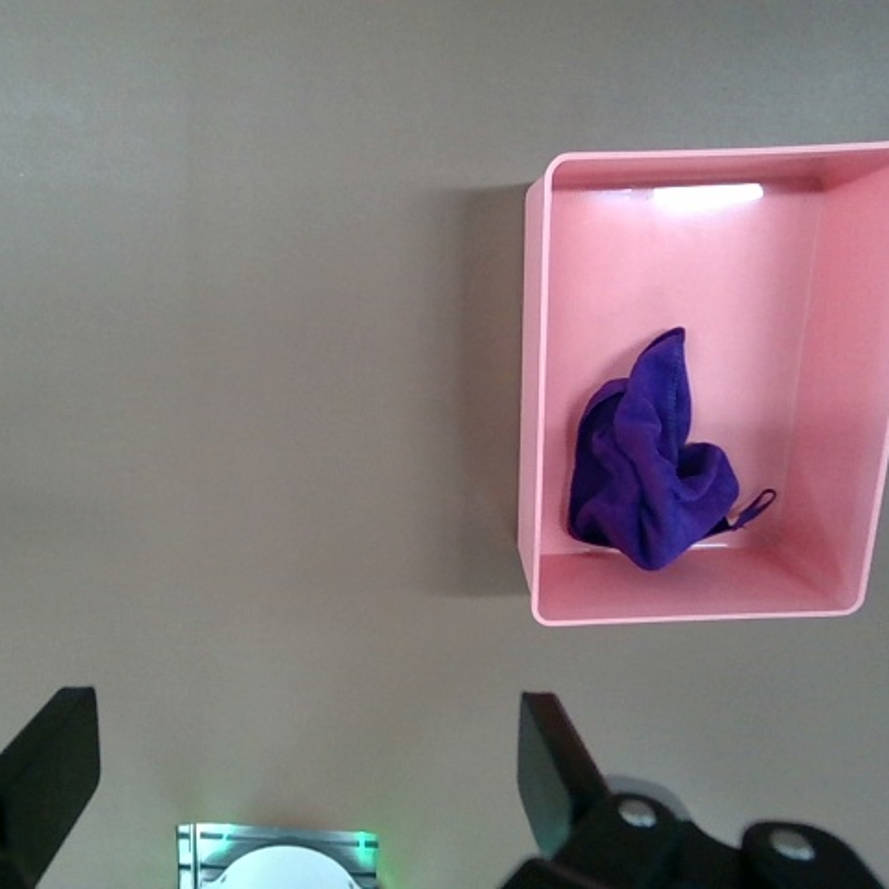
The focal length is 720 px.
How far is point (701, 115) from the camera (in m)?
0.51
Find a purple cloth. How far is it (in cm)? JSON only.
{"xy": [647, 465], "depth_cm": 51.0}
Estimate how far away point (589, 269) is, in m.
0.54
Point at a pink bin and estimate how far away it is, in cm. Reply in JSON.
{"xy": [858, 371], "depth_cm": 49.7}
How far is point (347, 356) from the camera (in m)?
0.56
